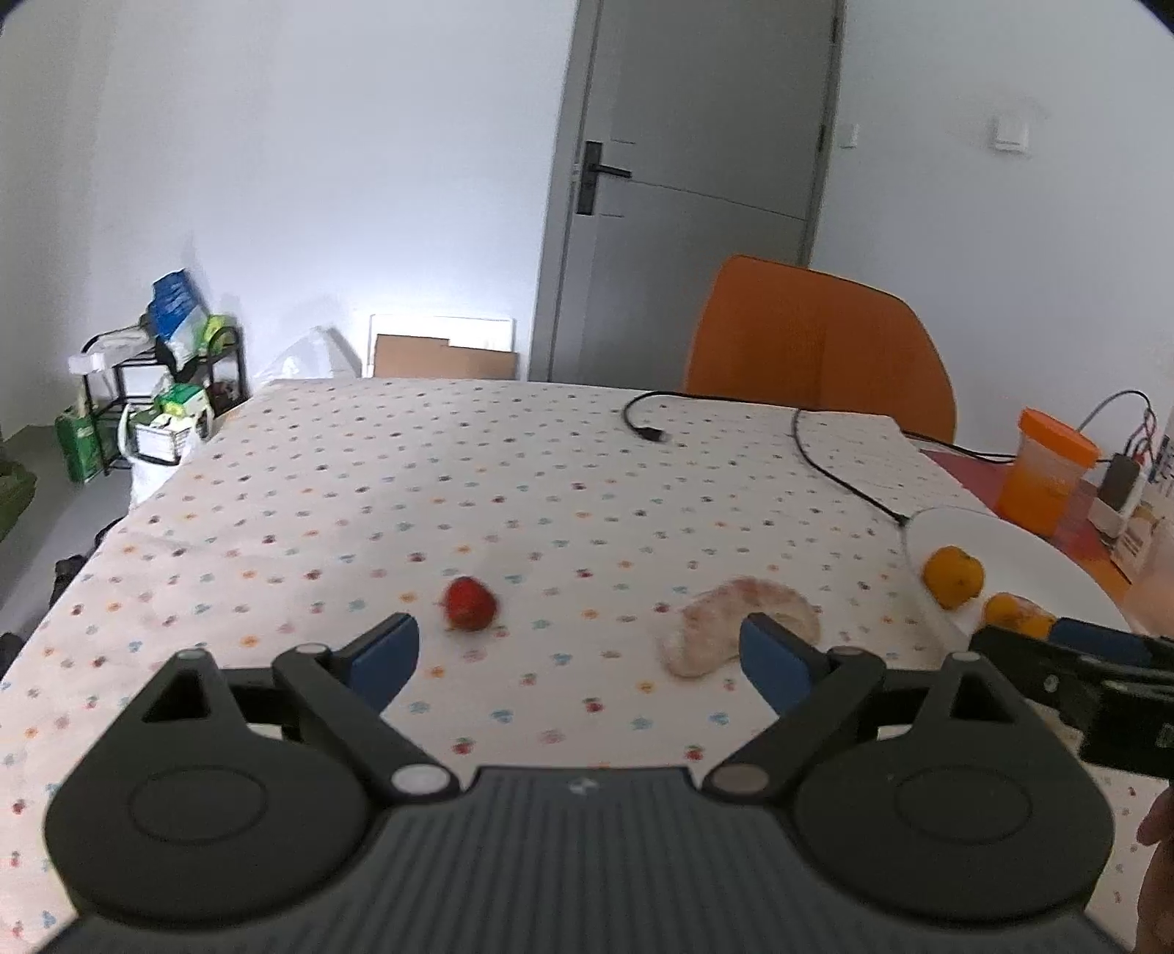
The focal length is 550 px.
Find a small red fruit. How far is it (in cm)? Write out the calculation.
Position in the image: (470, 607)
Edge pixels: (449, 586), (488, 625)
Span in pixels = sqrt((488 - 449)^2 + (625 - 586)^2) = 55 px
Physical span: about 2.4 cm
Depth = focal length * physical span / span in pixels = 550 * 2.4 / 55 = 24.0 cm
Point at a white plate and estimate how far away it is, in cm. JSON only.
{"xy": [1021, 564], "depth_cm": 30.9}
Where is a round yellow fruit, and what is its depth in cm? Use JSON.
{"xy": [952, 574], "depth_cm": 27.0}
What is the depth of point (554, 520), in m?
0.328
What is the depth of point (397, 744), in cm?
6.7
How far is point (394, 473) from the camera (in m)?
0.351
